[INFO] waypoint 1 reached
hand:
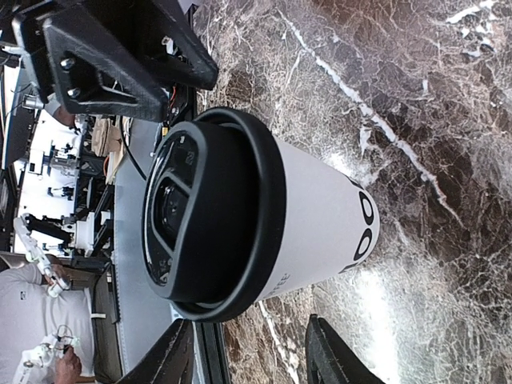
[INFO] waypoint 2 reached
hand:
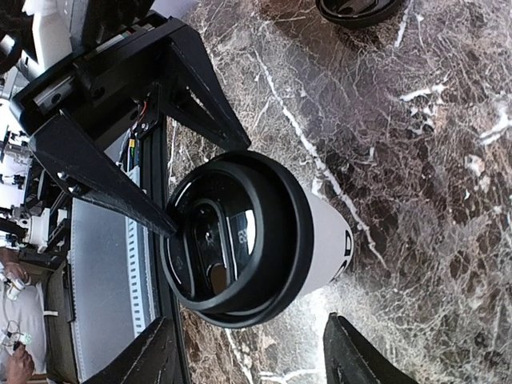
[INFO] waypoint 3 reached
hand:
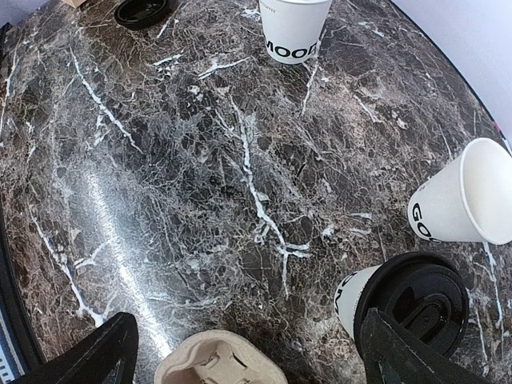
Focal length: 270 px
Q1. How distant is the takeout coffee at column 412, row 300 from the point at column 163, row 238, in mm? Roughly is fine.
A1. 230 mm.

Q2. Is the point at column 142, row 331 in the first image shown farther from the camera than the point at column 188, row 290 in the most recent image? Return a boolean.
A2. True

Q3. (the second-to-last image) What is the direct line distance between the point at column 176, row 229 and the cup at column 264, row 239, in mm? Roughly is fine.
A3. 49 mm.

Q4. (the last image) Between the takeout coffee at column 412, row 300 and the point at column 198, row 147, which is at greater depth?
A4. The point at column 198, row 147.

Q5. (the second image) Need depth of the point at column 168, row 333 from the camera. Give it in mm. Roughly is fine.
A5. 82 mm.

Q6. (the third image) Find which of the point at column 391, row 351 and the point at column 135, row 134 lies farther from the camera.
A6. The point at column 135, row 134.

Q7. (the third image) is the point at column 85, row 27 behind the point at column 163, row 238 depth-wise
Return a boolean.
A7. True

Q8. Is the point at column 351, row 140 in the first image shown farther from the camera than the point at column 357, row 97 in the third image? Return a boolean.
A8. False

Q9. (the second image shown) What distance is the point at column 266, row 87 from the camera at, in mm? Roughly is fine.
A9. 285 mm.

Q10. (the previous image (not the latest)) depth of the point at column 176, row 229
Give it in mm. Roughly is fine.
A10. 129 mm.

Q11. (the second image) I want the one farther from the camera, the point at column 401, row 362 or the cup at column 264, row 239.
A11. The point at column 401, row 362.

